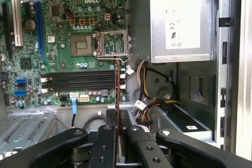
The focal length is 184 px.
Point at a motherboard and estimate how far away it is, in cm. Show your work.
Position in the image: (72, 45)
Edges: (0, 45), (129, 40)
Size in the image = √((129 - 0)² + (45 - 40)²) = 129 px
True size ≈ 24.7 cm
Depth = focal length × true size / size in the image = 184 × 24.7 / 129 = 35.2 cm
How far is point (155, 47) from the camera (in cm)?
22.0
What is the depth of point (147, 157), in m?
0.082
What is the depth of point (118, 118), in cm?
15.2
